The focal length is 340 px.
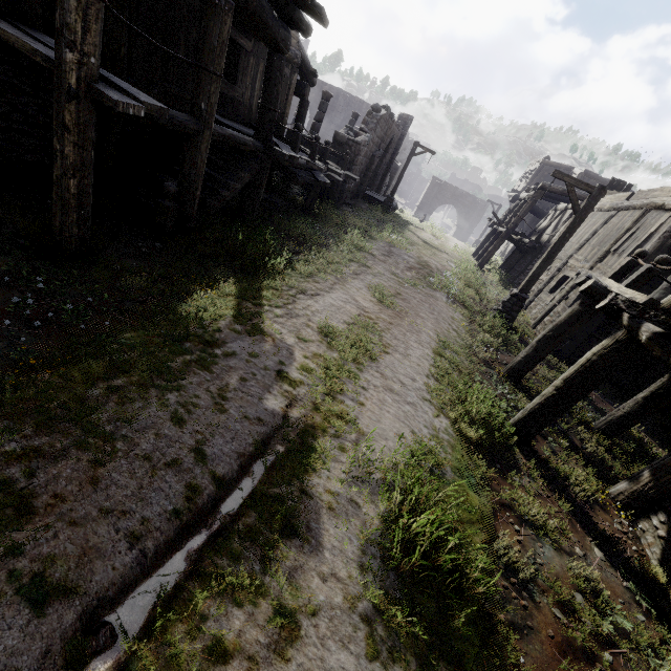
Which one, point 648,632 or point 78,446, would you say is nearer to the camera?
point 78,446

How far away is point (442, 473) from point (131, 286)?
16.9 feet

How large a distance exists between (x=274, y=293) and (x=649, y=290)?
1111 cm

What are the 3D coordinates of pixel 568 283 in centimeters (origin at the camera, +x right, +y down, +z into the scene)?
(913, -203, 1312)

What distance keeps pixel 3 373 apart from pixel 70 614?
234 cm

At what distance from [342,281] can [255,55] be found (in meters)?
7.39

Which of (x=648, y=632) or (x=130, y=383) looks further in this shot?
(x=648, y=632)

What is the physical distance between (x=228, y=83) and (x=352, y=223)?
7101 mm

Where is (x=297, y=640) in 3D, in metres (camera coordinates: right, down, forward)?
(-0.27, 2.11, 2.33)

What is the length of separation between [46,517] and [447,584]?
3345 mm

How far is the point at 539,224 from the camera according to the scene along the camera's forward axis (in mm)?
22312

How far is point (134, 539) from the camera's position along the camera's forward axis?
7.98 ft

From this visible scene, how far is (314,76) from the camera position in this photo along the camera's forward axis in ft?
42.5

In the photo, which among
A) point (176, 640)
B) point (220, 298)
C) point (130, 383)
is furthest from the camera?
point (220, 298)

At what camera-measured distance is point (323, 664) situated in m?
2.27

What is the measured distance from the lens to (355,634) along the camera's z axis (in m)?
2.47

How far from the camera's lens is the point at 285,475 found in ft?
11.0

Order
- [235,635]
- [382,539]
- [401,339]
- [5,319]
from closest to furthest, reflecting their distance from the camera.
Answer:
[235,635], [382,539], [5,319], [401,339]

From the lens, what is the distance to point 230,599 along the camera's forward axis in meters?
2.38

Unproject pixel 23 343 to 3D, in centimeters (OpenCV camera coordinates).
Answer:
(-328, 8, 353)

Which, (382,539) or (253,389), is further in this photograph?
(253,389)

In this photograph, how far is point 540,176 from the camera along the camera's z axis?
2684 centimetres

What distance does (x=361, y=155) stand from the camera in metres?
16.4
